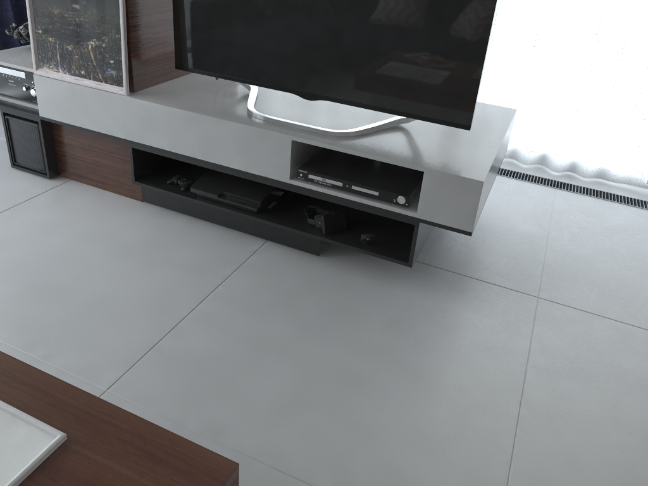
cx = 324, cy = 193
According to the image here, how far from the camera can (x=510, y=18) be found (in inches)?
117

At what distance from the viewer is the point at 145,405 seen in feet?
4.94

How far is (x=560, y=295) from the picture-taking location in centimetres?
211

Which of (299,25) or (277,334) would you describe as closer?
(277,334)

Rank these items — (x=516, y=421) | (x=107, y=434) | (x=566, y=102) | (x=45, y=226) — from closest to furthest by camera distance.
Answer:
1. (x=107, y=434)
2. (x=516, y=421)
3. (x=45, y=226)
4. (x=566, y=102)

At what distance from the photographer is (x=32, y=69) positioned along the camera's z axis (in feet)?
8.07

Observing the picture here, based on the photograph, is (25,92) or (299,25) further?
(25,92)

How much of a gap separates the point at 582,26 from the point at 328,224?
1796mm

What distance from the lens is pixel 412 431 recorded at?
4.92 feet

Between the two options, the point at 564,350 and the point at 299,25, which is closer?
the point at 564,350

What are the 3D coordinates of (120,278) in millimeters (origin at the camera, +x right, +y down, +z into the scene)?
(-725, 305, 1993)

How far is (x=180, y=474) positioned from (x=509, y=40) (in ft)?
8.88

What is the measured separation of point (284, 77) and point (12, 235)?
1.23 m

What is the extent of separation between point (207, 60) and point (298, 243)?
0.82 meters

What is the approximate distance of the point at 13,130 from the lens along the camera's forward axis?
259 centimetres

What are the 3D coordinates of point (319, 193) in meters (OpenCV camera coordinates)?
(-0.01, 0.00, 2.02)

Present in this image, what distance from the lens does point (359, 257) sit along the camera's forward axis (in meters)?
2.23

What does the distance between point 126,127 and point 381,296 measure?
1.23 meters

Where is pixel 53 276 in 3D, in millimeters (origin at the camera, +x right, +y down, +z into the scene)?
(-956, 294, 1976)

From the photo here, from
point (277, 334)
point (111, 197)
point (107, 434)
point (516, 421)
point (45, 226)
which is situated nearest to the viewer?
point (107, 434)

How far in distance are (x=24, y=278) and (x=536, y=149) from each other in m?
2.61

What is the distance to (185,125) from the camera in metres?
2.16

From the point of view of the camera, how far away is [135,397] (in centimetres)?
153
